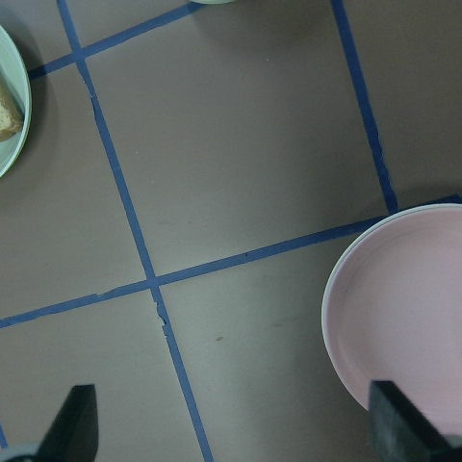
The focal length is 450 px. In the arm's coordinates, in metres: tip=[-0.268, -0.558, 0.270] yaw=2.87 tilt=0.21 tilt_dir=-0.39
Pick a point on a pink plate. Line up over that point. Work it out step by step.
Pink plate: at (423, 319)
Where the gripper would land: (270, 265)
Error right in the picture ≈ 0.138 m
Error up in the picture ≈ -0.046 m
Picture right, in the arm's axes = (cos(yaw), sin(yaw)) = (cos(2.87), sin(2.87)) = (-0.963, 0.268)
Picture up, in the arm's axes = (-sin(yaw), cos(yaw)) = (-0.268, -0.963)
Move = error right * picture right + error up * picture up = 0.138 * (-0.963, 0.268) + (-0.046) * (-0.268, -0.963) = (-0.121, 0.081) m
Target = tip + move = (-0.268, -0.558) + (-0.121, 0.081) = (-0.389, -0.477) m
Distance to move = sqrt((-0.121)^2 + 0.081^2) = 0.146 m
Lined up to begin with (within 0.02 m)? 0.146 >= 0.02, so no
